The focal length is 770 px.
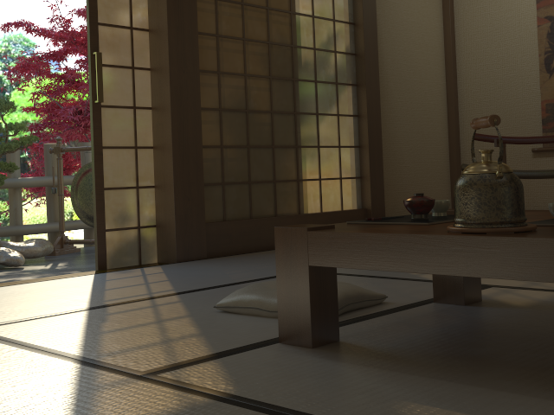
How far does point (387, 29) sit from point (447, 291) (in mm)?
4038

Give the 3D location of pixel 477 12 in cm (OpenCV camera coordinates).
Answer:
(182, -178, 705)

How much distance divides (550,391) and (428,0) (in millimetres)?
5780

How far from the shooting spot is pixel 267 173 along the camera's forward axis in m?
5.46

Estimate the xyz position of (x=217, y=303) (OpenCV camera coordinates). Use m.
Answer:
(-0.23, 0.36, 2.92)

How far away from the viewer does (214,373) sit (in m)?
2.00

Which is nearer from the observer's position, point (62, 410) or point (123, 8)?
point (62, 410)

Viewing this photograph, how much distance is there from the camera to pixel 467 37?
713 cm

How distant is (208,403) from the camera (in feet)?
5.71

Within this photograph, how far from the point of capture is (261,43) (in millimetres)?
5417

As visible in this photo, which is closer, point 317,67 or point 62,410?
point 62,410

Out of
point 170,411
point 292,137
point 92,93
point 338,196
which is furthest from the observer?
point 338,196

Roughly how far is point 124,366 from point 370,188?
14.1 ft

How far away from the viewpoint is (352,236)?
2135mm

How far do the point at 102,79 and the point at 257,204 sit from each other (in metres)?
1.47

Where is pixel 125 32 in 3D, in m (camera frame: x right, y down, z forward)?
(-0.94, -1.09, 4.67)

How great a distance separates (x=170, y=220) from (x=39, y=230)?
8.88 ft

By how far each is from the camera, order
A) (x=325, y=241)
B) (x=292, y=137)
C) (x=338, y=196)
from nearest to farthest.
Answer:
1. (x=325, y=241)
2. (x=292, y=137)
3. (x=338, y=196)

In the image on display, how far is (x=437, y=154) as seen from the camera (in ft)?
23.3

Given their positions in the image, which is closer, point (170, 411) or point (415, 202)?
point (170, 411)

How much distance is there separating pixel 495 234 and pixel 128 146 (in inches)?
124

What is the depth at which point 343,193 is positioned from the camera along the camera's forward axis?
6.10 meters

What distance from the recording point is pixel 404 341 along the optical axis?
2.32 metres
